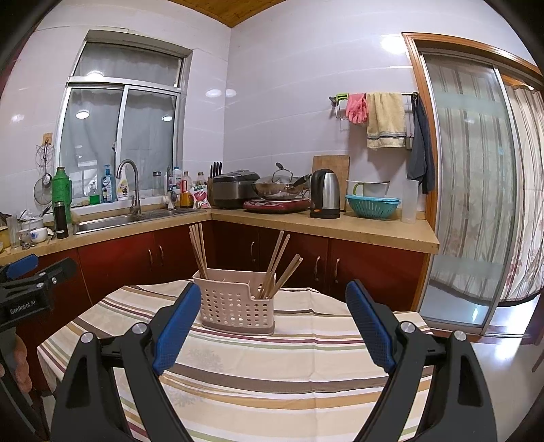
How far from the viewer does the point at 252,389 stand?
0.978 feet

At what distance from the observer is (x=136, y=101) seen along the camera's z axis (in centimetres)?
125.2

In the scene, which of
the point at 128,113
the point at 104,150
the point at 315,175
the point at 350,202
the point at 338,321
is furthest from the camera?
the point at 128,113

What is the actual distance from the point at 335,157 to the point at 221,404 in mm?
1342

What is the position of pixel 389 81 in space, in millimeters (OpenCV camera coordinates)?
(740, -939, 915)

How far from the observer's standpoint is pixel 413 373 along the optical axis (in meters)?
0.049

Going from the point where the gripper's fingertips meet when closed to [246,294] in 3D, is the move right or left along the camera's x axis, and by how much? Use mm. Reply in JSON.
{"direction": "left", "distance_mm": 58}

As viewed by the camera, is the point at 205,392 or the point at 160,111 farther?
the point at 160,111

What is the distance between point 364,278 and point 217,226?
848mm

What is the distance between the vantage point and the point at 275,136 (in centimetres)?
151.5

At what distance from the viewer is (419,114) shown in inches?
32.07

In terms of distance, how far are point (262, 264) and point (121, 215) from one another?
1021 mm

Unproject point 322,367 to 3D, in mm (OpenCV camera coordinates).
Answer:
(101, 280, 346)

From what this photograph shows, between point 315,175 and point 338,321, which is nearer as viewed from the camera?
point 338,321

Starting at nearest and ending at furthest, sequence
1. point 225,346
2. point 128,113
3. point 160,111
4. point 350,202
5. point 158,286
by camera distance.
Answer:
1. point 225,346
2. point 158,286
3. point 350,202
4. point 128,113
5. point 160,111

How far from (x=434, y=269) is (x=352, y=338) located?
1225 millimetres

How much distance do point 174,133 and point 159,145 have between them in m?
0.178

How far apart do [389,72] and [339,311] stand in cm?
140.7

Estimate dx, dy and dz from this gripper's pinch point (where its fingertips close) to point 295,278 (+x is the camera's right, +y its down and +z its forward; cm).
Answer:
(9.9, 18.2, 77.1)

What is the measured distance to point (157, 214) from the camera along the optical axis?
118.6cm

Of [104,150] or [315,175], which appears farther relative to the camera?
[104,150]

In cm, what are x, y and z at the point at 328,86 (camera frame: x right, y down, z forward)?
(38.9, -99.9, 117.6)

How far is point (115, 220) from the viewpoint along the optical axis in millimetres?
948

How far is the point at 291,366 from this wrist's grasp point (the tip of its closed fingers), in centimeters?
33.5

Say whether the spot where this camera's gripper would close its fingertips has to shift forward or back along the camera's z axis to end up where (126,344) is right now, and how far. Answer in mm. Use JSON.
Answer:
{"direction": "back", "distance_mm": 69}

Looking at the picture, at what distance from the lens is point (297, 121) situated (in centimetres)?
138.1

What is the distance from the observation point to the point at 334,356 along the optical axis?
1.227 ft
